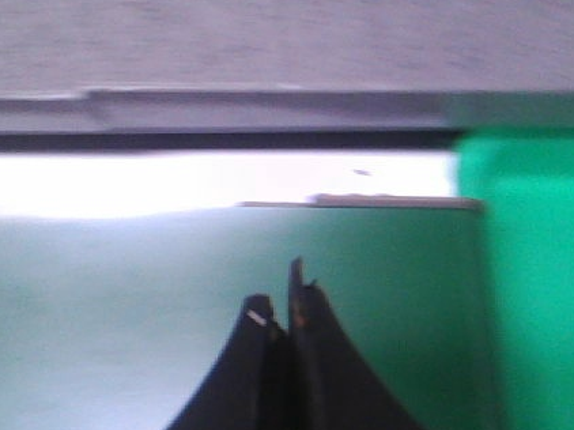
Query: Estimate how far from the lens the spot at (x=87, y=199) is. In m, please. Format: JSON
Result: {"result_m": 0.308}
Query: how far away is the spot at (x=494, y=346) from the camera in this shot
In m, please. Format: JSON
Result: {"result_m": 0.285}
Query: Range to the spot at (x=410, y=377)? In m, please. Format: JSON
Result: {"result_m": 0.283}
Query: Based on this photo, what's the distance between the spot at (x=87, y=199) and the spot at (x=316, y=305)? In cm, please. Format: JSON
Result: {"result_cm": 22.3}
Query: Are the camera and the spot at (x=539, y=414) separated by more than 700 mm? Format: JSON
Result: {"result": false}
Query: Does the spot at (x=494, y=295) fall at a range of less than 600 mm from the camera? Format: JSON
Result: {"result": true}
